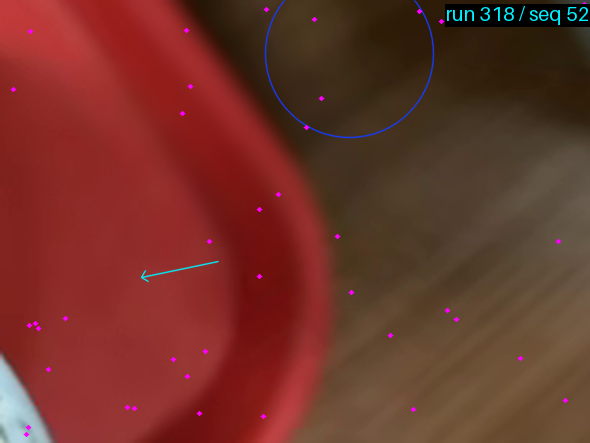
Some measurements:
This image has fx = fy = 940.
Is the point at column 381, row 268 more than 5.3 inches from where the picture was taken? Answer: Yes.
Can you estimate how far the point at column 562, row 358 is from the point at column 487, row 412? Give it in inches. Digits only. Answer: 0.8
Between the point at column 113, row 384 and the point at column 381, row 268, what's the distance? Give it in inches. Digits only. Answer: 2.3
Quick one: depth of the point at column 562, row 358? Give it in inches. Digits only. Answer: 8.1
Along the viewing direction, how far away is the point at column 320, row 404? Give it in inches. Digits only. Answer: 7.7
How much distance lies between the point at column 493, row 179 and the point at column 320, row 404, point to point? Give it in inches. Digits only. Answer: 2.3
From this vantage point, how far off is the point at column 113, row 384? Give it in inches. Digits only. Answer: 7.1
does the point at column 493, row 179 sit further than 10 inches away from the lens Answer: No.
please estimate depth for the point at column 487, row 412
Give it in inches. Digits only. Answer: 8.0
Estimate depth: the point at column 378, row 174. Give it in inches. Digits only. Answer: 7.4
